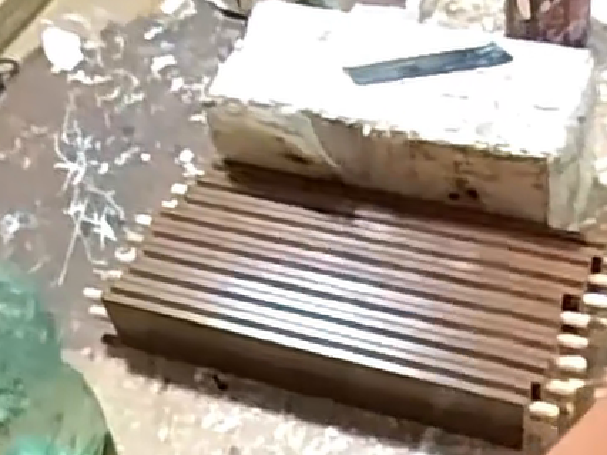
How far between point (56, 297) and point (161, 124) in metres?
0.174

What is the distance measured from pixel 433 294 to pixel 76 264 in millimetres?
264

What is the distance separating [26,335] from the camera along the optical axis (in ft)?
1.676

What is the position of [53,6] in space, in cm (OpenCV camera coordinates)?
(-21.5, -19.1, 93.0)

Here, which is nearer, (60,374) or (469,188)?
(60,374)

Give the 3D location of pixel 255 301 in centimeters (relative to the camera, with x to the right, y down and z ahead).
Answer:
(-2.8, 4.4, 62.1)

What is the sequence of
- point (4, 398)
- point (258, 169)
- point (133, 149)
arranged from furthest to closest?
point (133, 149)
point (258, 169)
point (4, 398)

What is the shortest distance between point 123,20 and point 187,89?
0.406 feet

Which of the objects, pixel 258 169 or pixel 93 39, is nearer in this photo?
pixel 258 169

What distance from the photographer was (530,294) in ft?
1.931

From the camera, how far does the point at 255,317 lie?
0.612 meters

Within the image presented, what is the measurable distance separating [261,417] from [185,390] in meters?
0.053

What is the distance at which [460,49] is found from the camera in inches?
25.69

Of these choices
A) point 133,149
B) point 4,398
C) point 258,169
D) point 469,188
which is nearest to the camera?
point 4,398

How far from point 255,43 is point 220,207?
4.19 inches

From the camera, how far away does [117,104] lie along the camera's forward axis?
841 mm

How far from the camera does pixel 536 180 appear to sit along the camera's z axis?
0.596m

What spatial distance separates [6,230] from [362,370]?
0.309m

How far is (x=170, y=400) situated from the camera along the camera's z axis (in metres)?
0.644

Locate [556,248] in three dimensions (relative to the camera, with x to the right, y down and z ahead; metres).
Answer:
(0.148, 0.012, 0.605)

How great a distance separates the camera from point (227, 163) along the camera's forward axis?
692mm

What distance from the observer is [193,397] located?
2.106 ft
